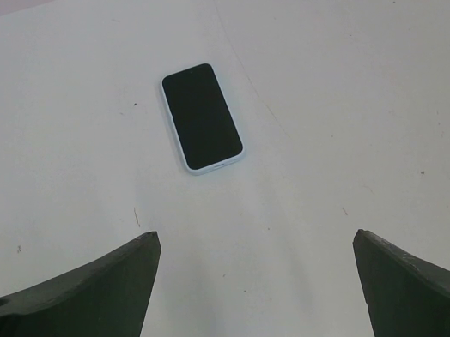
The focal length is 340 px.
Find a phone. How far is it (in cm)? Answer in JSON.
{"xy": [205, 131], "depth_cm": 41.1}
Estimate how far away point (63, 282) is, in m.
0.094
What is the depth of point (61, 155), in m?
0.424
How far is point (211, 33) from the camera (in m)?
0.482
